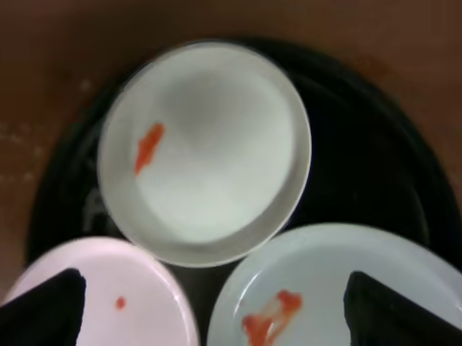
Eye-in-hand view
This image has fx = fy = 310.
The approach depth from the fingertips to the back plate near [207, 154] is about 0.19 m.
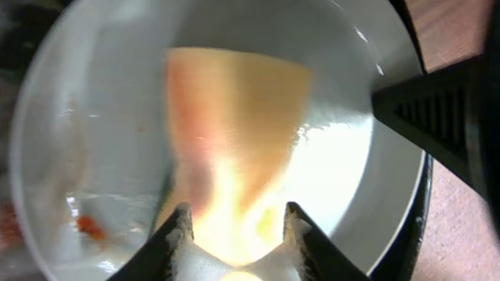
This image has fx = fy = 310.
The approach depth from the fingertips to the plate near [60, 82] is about 0.04 m.
